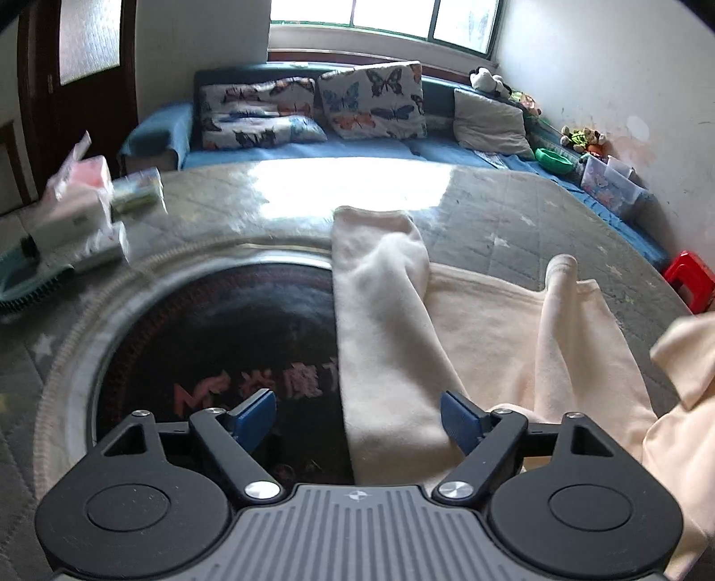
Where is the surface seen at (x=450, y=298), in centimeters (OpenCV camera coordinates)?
(7.0, -1.3, 25.3)

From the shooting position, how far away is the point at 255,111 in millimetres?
1347

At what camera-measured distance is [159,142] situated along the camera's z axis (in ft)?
2.955

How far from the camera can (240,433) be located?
0.105 meters

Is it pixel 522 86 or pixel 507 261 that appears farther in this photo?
pixel 522 86

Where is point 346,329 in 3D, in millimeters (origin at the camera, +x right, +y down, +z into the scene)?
(-9, 9, 216)

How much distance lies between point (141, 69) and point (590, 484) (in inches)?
85.33

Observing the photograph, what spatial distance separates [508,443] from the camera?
0.078 metres

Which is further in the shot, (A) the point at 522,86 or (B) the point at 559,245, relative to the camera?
(A) the point at 522,86

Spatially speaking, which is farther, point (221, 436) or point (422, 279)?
point (422, 279)

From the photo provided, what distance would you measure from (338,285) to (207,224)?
0.499ft

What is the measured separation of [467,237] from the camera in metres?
0.330

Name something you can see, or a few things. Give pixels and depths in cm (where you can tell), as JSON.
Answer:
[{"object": "blue sofa", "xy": [313, 152]}, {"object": "cream garment", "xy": [393, 340], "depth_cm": 19.8}, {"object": "quilted table", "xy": [514, 215], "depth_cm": 39.7}]

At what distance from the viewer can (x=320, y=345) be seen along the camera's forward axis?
213 millimetres

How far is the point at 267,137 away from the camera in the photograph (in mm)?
1309

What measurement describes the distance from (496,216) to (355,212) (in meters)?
0.192

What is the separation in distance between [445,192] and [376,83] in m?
1.573

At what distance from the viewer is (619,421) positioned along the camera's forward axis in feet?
0.602
